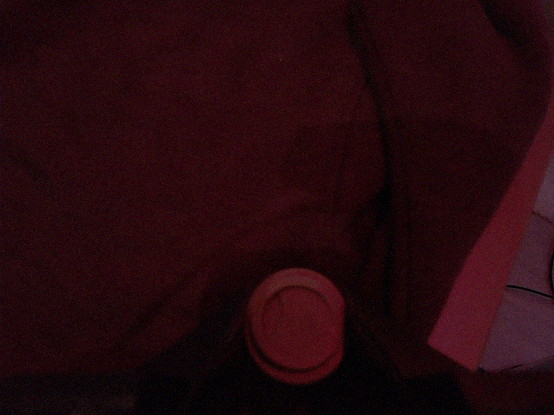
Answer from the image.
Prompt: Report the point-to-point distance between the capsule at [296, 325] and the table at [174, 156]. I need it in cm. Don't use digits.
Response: Nine centimetres.

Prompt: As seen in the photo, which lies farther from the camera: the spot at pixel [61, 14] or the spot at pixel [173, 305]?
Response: The spot at pixel [61, 14].

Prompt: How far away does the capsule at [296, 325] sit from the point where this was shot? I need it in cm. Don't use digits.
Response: Eleven centimetres.

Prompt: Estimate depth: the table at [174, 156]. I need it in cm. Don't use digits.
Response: Sixteen centimetres.

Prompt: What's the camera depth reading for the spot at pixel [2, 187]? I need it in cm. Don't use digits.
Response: Fifteen centimetres.

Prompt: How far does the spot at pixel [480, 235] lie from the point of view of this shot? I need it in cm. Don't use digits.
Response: Sixteen centimetres.

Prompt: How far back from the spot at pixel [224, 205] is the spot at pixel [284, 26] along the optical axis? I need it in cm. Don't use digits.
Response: Five centimetres.

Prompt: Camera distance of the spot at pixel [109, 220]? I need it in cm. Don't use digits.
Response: Fifteen centimetres.

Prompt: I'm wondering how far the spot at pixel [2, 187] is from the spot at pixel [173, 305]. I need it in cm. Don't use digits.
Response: Eight centimetres.

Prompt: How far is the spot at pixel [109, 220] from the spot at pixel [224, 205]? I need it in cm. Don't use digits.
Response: Four centimetres.

